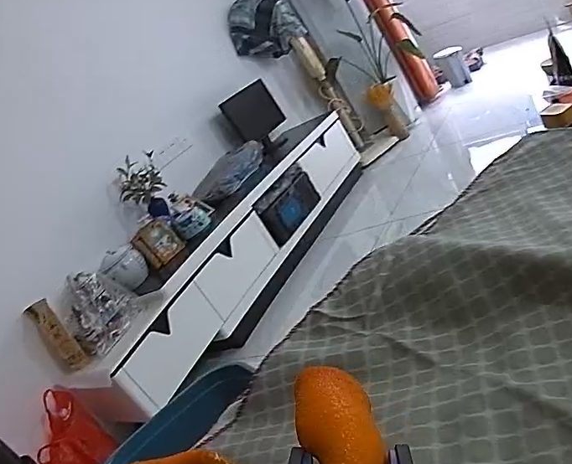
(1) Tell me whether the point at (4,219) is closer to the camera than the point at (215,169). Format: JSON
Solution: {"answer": true}
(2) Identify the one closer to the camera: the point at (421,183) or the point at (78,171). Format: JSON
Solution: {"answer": "point at (78,171)"}
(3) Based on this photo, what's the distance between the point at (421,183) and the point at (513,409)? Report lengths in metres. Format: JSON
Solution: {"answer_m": 2.34}
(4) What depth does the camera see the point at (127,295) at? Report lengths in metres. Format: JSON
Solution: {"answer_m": 1.87}
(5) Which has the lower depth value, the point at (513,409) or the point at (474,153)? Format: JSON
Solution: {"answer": "point at (513,409)"}
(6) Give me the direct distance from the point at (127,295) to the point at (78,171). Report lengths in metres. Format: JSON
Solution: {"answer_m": 0.56}
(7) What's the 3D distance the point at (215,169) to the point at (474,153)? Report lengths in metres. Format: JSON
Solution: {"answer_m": 1.26}
